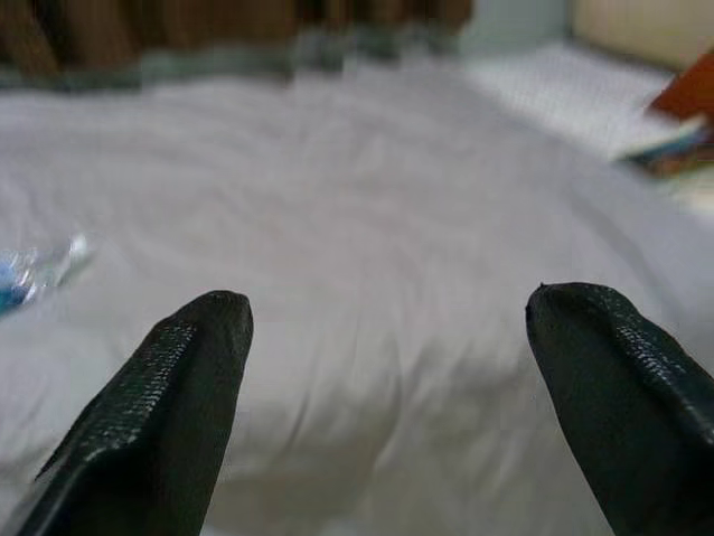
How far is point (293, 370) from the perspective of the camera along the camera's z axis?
15.52 inches

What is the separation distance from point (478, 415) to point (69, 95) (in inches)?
42.30

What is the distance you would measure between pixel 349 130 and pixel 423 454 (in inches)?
23.78

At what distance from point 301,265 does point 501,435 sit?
0.878 ft

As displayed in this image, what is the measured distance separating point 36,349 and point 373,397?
317mm

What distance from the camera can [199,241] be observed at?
0.56 meters

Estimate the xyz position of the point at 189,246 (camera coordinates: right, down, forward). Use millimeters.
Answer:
(-202, -26, 551)

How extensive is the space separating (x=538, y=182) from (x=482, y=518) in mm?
421

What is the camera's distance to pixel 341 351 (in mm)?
405

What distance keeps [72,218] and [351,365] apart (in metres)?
0.46

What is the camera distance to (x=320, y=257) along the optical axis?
1.697 feet

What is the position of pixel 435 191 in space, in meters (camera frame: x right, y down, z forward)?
(0.108, -0.104, 0.620)

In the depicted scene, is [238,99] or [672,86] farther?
[238,99]

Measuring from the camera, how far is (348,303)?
45.0 centimetres

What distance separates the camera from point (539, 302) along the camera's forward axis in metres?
0.10

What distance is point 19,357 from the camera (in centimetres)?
41.6

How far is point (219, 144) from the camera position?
82.1 centimetres

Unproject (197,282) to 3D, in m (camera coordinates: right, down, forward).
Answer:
(-0.173, 0.016, 0.494)

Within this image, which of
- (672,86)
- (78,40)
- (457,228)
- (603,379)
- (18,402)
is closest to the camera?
(603,379)

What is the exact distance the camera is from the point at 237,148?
0.81m

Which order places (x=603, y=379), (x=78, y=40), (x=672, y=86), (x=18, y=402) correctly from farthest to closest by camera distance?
1. (x=78, y=40)
2. (x=672, y=86)
3. (x=18, y=402)
4. (x=603, y=379)

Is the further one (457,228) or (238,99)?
(238,99)

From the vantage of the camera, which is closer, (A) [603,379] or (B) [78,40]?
(A) [603,379]
